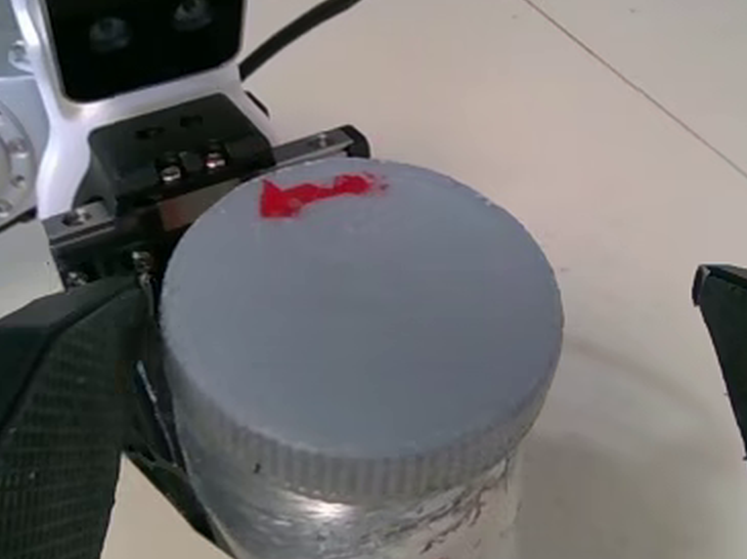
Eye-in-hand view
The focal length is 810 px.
the lid at (x=365, y=312) width (inches):
1.9
